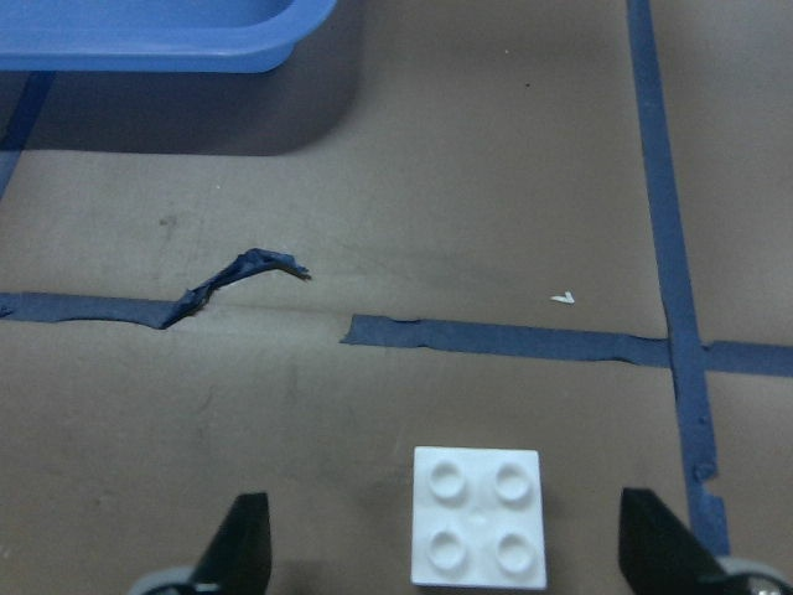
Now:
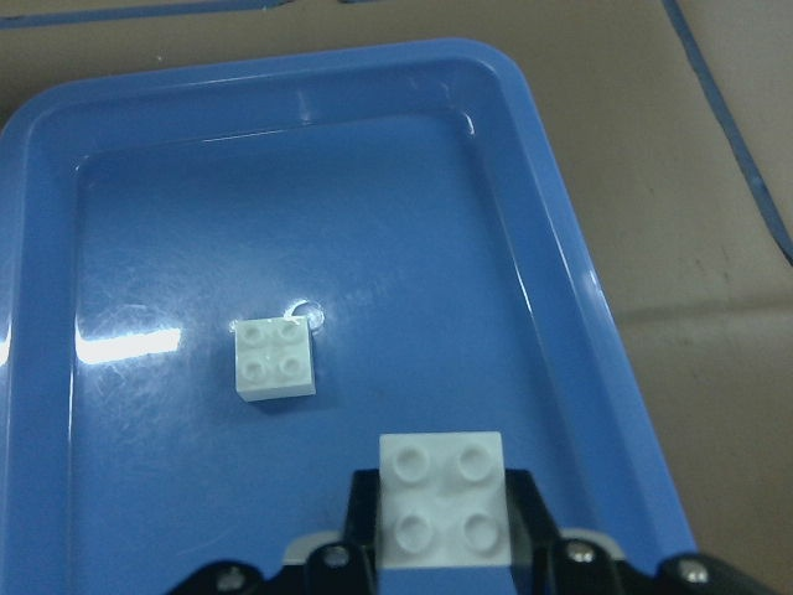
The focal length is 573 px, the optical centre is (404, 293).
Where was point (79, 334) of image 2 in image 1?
out of view
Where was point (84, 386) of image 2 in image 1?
out of view
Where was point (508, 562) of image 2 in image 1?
on the gripper
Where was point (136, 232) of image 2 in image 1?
out of view
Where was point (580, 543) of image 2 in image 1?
on the gripper
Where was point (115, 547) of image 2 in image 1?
out of view
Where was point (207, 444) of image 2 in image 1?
out of view
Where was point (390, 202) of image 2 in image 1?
out of view
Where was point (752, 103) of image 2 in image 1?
out of view
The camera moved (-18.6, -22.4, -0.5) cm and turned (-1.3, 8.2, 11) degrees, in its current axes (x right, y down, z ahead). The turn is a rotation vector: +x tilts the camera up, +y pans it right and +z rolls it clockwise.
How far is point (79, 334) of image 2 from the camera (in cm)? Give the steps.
Match in image 1: out of view, so can't triangulate
Depth ≈ 26.9 cm
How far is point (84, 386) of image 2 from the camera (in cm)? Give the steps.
Match in image 1: out of view, so can't triangulate
Depth ≈ 25.9 cm
